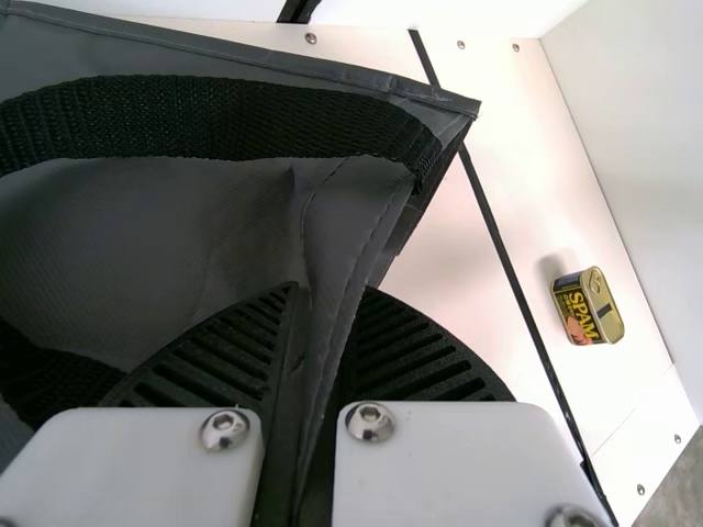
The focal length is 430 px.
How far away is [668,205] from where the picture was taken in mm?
662

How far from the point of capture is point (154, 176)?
0.934ft

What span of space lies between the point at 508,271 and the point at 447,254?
0.104m

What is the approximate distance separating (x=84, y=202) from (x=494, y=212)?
1.533 ft

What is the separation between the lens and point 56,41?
11.07 inches

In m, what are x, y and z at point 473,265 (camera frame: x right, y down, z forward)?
(0.149, 0.010, 0.520)

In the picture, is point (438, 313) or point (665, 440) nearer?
point (438, 313)

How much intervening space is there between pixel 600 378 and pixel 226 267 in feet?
1.823

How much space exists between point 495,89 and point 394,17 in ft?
0.657

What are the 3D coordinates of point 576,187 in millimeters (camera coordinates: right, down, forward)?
(362, -112, 686)

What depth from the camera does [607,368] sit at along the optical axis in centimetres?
61.1

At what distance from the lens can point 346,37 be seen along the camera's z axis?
50.2 cm

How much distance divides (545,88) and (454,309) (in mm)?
460

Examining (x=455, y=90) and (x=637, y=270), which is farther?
(x=637, y=270)

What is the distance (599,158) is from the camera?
0.722 meters

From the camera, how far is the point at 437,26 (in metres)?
0.587

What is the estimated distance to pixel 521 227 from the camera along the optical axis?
1.924 feet

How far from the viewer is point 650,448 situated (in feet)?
2.024

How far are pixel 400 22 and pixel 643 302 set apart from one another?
589 millimetres

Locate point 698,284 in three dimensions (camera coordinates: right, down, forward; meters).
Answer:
(0.539, 0.044, 0.659)

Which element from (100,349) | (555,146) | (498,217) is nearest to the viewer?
(100,349)

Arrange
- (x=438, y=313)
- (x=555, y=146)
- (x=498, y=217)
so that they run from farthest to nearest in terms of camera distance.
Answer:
(x=555, y=146)
(x=498, y=217)
(x=438, y=313)
